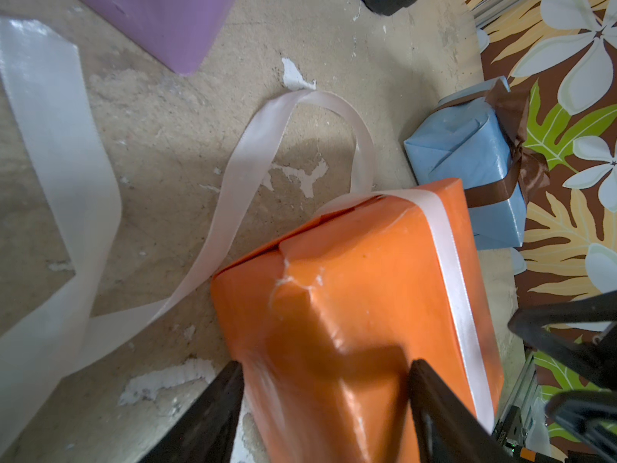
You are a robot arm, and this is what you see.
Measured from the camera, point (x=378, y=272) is 8.5 cm away.
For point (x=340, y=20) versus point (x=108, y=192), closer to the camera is point (x=108, y=192).
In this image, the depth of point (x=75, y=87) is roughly 10.7 cm.
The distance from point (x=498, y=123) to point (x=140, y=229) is 27.2 cm.
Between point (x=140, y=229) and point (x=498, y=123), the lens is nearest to point (x=140, y=229).
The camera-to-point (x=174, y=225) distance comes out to 12.2 cm.
